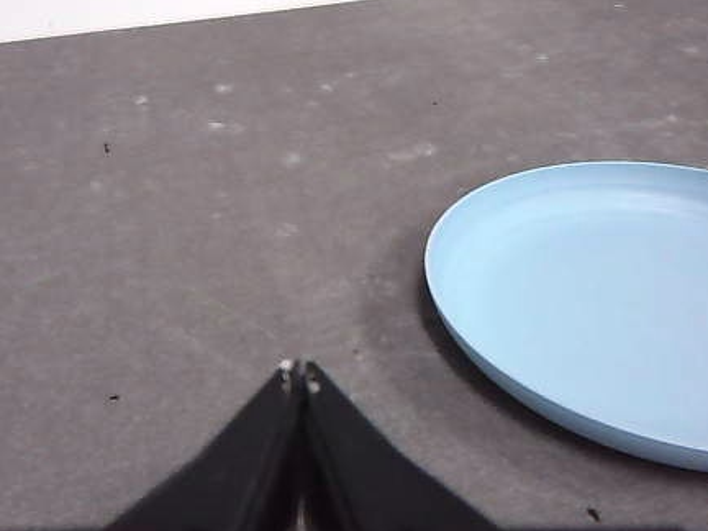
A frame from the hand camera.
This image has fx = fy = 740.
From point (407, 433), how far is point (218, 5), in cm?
57.8 centimeters
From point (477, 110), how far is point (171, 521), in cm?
48.7 centimeters
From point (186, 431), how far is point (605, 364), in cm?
16.9 centimeters
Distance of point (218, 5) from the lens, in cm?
73.6 centimeters
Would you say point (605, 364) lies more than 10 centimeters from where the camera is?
yes
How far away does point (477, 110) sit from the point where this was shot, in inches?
21.0 inches
